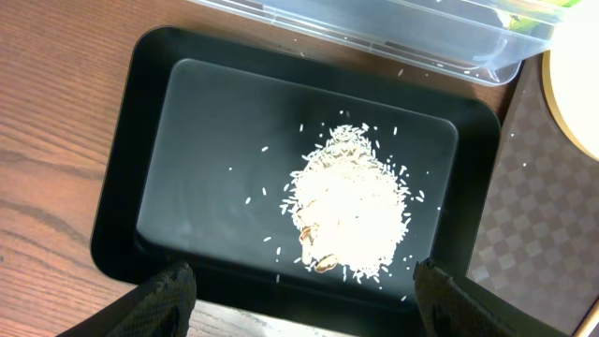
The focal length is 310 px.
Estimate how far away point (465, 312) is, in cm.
6.5
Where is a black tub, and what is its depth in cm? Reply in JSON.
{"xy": [221, 99], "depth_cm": 25.2}
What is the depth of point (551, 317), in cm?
25.8
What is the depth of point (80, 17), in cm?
25.5
